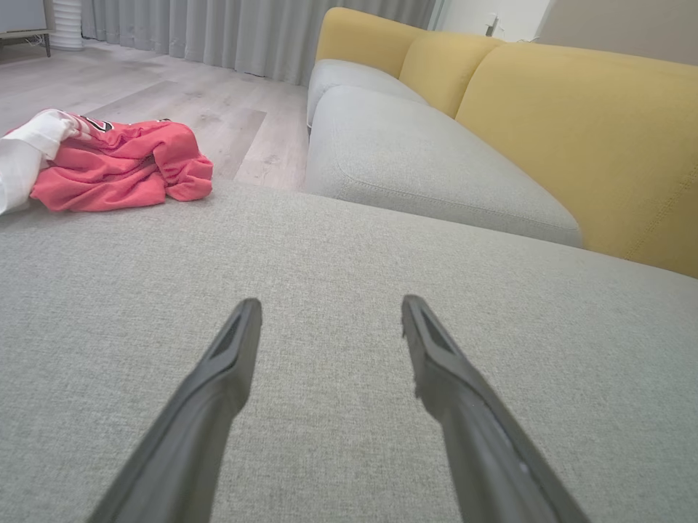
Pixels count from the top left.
<question>At what distance from the camera does pixel <11, 68> appear? (in inches) A rough figure will do. Spell it out.</question>
<answer>seventy-three inches</answer>
<question>Depth of pixel <319, 19> from the viewer? (in inches) A rough figure will do. Spell it out.</question>
<answer>one hundred twenty-seven inches</answer>
<question>Find out if pixel <145, 303> is farther than 5.3 inches from the camera</question>
<answer>yes</answer>
<question>How far does the camera sit from pixel <539, 216>? (in inches) A rough figure will do. Spell it out.</question>
<answer>twenty-nine inches</answer>
